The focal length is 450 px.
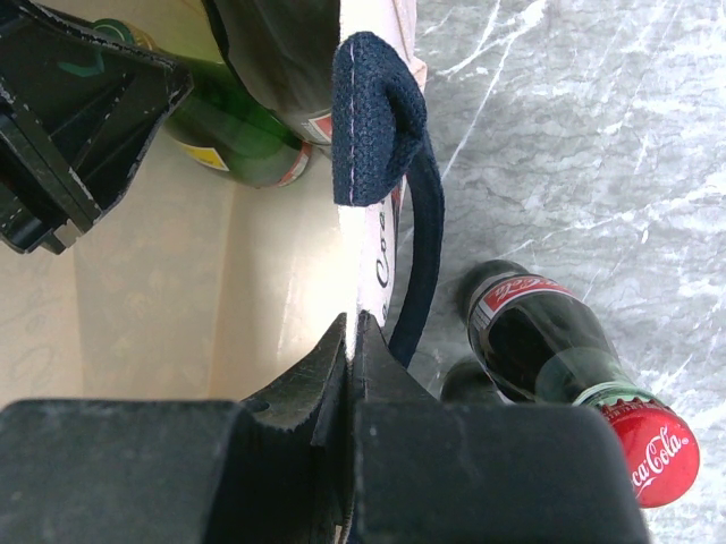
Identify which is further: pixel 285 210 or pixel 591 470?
pixel 285 210

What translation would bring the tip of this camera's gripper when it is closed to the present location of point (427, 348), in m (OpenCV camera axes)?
(0.050, 0.046, 0.213)

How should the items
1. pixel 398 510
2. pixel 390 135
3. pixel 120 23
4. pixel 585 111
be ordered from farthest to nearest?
1. pixel 585 111
2. pixel 120 23
3. pixel 390 135
4. pixel 398 510

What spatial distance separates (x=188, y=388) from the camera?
34.6 centimetres

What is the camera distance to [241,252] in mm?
366

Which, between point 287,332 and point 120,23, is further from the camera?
point 287,332

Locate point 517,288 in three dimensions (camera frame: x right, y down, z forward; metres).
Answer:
(0.071, 0.009, 0.217)

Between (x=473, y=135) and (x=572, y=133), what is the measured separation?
7.3 centimetres

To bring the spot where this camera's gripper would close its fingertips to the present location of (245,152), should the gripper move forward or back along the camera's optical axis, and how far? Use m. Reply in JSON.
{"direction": "forward", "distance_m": 0.101}

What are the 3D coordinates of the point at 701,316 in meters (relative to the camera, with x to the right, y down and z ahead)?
(0.251, 0.036, 0.336)

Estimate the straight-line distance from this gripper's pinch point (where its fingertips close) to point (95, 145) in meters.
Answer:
0.113

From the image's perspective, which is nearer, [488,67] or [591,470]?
[591,470]

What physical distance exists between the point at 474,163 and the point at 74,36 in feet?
0.880

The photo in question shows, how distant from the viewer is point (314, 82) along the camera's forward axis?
0.162m

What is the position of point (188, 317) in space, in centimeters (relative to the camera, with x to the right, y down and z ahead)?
(-13.8, 3.6, 33.5)

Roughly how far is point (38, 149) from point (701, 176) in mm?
395

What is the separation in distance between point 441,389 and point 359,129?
0.306 m

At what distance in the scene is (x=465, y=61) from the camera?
336 mm

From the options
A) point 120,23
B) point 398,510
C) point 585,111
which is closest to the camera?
point 398,510

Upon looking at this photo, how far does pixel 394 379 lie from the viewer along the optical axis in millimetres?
90

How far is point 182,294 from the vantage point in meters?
0.323

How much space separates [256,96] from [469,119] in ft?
0.676

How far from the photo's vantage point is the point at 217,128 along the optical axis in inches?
9.00

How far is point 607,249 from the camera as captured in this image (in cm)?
33.9

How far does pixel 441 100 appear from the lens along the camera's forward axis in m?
0.341

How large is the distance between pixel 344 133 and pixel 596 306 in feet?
1.030

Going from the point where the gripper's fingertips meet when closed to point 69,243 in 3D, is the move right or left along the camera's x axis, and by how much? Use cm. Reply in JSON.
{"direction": "left", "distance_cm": 9.6}
